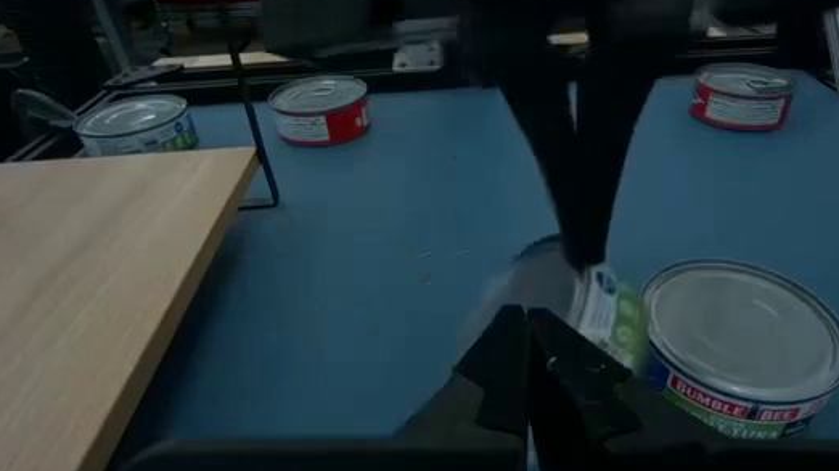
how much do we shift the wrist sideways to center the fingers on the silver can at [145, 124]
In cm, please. 28.7 centimetres to the left or so.
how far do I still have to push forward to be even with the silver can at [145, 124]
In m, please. That'd be 0.327 metres.
